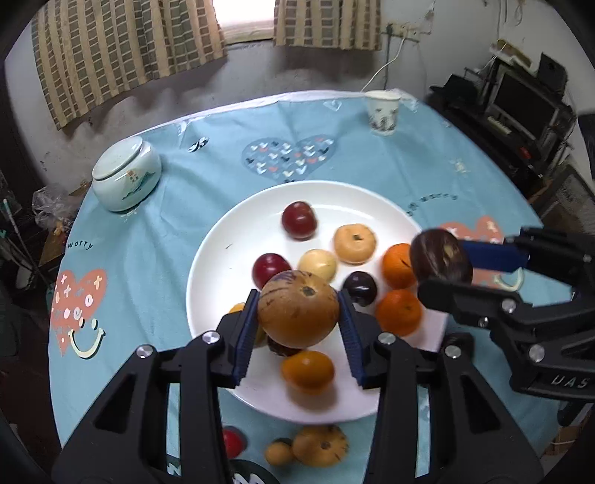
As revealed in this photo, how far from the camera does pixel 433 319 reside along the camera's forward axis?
0.181 meters

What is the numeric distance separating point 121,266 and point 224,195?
0.180 metres

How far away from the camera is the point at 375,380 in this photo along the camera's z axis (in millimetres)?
63

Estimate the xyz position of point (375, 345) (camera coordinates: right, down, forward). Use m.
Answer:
(0.028, 0.040, 0.074)

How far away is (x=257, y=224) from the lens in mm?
262

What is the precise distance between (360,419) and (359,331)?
0.148 m

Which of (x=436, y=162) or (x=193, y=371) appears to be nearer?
(x=193, y=371)

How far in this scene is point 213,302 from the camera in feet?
0.688

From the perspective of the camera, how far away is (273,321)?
0.098 metres

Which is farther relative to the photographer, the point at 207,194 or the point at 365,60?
the point at 365,60

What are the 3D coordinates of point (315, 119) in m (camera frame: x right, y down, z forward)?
(0.037, -0.242, 0.432)

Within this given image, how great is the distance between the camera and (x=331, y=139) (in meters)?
0.388

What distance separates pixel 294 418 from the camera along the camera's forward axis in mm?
133

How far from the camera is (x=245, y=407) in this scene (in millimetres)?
160

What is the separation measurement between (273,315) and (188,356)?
0.145 feet

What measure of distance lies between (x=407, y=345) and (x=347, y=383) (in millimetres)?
136

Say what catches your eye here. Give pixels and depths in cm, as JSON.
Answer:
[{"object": "white plate", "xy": [219, 257], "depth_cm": 23.6}, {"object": "dark purple fruit", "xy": [441, 261], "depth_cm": 9.9}, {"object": "tan striped fruit", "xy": [298, 308], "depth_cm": 9.8}]

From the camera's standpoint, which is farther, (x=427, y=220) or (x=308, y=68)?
(x=308, y=68)
